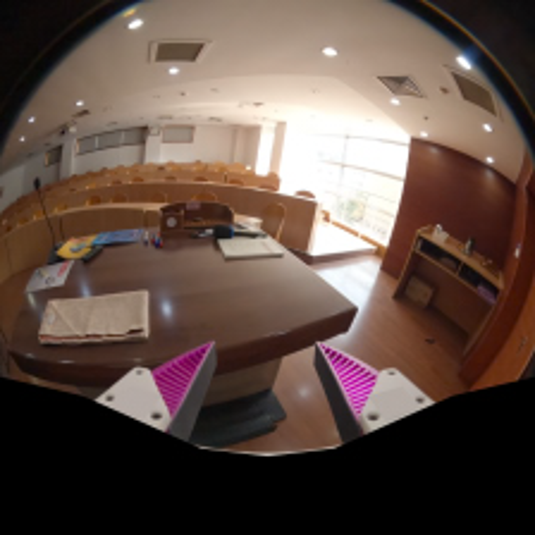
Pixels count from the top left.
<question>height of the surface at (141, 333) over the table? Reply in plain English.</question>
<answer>It's 2.0 cm up.</answer>
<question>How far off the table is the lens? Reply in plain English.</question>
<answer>It's 37.6 cm up.</answer>
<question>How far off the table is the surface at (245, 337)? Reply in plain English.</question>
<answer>It's 0.0 cm up.</answer>
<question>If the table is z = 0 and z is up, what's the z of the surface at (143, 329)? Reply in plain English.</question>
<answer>Its height is 2.5 cm.</answer>
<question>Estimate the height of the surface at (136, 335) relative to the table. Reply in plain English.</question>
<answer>It's 1.8 cm up.</answer>
